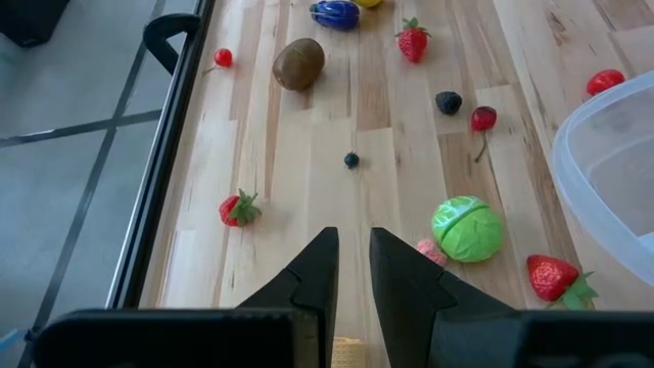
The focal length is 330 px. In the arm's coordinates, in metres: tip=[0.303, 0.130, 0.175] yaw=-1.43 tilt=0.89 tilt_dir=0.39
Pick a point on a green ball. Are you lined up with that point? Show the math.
Green ball: at (466, 224)
Where the gripper would land if it went straight down: (411, 317)
Gap right in the image ≈ 0.051 m
Gap up in the image ≈ 0.059 m
Image right, in the arm's axes = (cos(yaw), sin(yaw)) = (cos(-1.43), sin(-1.43)) = (0.140, -0.990)
Image up, in the arm's axes = (-sin(yaw), cos(yaw)) = (0.990, 0.140)
Move = gap right · image right + gap up · image up = 0.051 · (0.140, -0.990) + 0.059 · (0.990, 0.140) = (0.066, -0.042) m
New position = tip + move = (0.303, 0.130) + (0.066, -0.042) = (0.369, 0.088) m
Distance to move = √(0.066² + (-0.042)²) = 0.078 m
Lined up (within 0.02 m)? 0.078 ≥ 0.02, so no
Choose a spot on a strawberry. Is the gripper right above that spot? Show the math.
Strawberry: at (237, 210)
Where the gripper would land if it went straight down: (411, 317)
Gap right in the image ≈ -0.155 m
Gap up in the image ≈ 0.104 m
Image right, in the arm's axes = (cos(yaw), sin(yaw)) = (cos(-1.43), sin(-1.43)) = (0.140, -0.990)
Image up, in the arm's axes = (-sin(yaw), cos(yaw)) = (0.990, 0.140)
Move = gap right · image right + gap up · image up = -0.155 · (0.140, -0.990) + 0.104 · (0.990, 0.140) = (0.081, 0.168) m
New position = tip + move = (0.303, 0.130) + (0.081, 0.168) = (0.384, 0.298) m
Distance to move = √(0.081² + 0.168²) = 0.187 m
Lined up (within 0.02 m)? 0.187 ≥ 0.02, so no
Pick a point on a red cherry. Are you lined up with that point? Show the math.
Red cherry: at (609, 77)
Where the gripper would land if it went straight down: (411, 317)
Gap right in the image ≈ 0.200 m
Gap up in the image ≈ 0.194 m
Image right, in the arm's axes = (cos(yaw), sin(yaw)) = (cos(-1.43), sin(-1.43)) = (0.140, -0.990)
Image up, in the arm's axes = (-sin(yaw), cos(yaw)) = (0.990, 0.140)
Move = gap right · image right + gap up · image up = 0.200 · (0.140, -0.990) + 0.194 · (0.990, 0.140) = (0.220, -0.171) m
New position = tip + move = (0.303, 0.130) + (0.220, -0.171) = (0.523, -0.041) m
Distance to move = √(0.220² + (-0.171)²) = 0.279 m
Lined up (within 0.02 m)? 0.279 ≥ 0.02, so no
